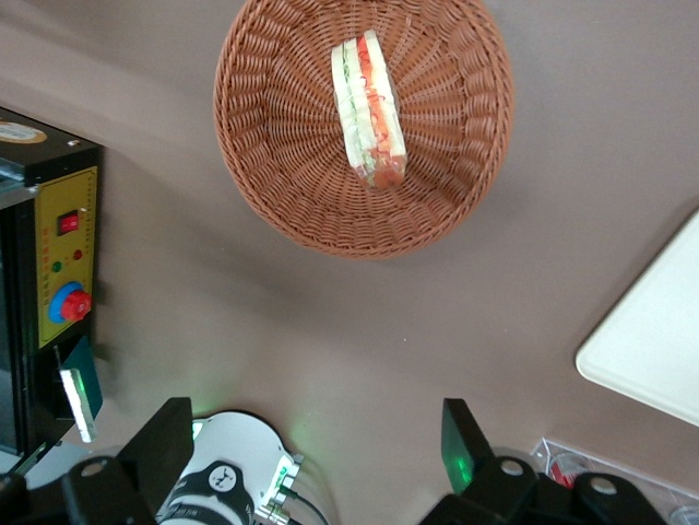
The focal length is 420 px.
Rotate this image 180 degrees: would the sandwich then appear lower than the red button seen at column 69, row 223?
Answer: yes
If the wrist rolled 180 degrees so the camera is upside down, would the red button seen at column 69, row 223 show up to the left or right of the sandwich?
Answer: right
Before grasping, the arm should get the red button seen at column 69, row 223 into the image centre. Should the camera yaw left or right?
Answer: left
